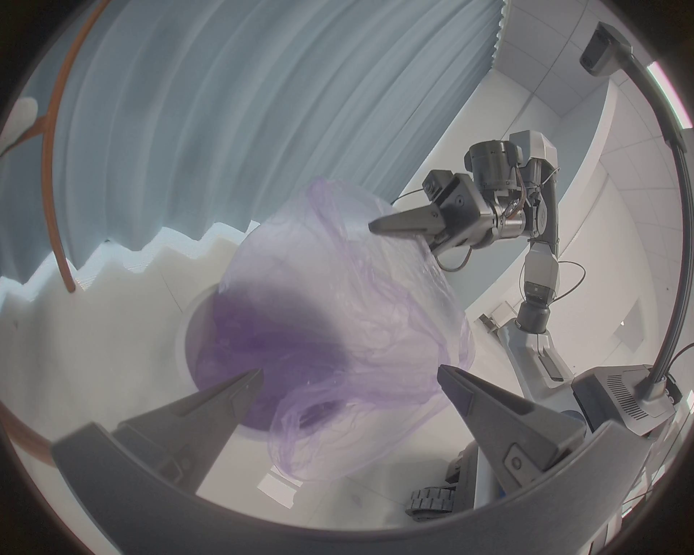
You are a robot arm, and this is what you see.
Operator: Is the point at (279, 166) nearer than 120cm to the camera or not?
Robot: yes
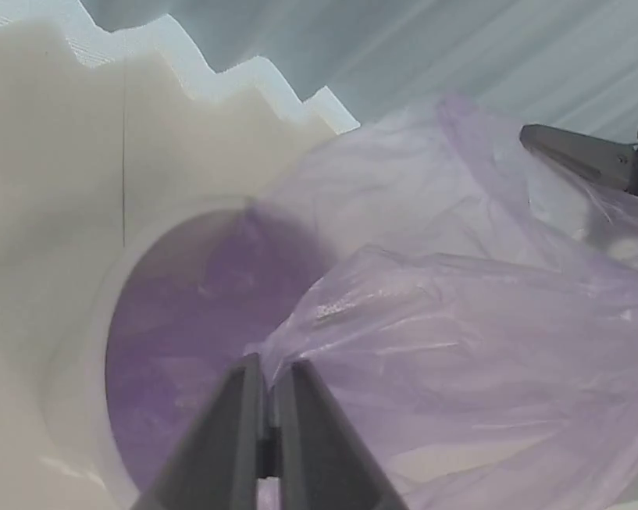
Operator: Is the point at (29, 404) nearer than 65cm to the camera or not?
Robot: yes
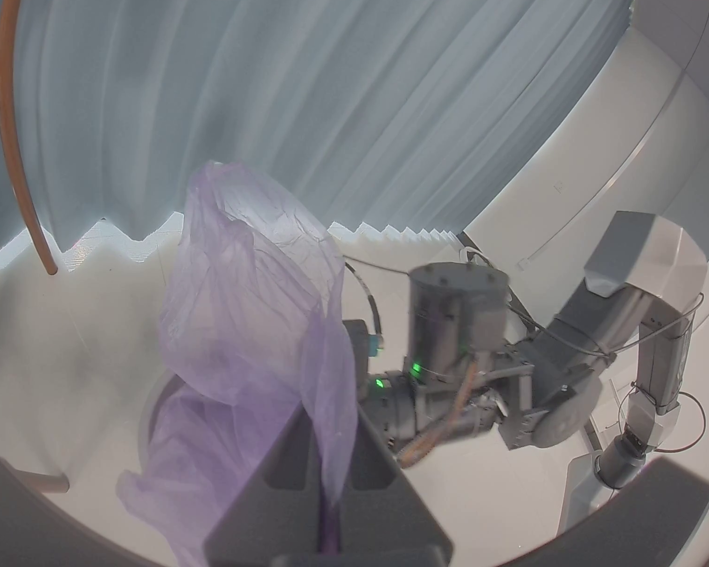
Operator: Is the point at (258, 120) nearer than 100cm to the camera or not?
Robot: yes
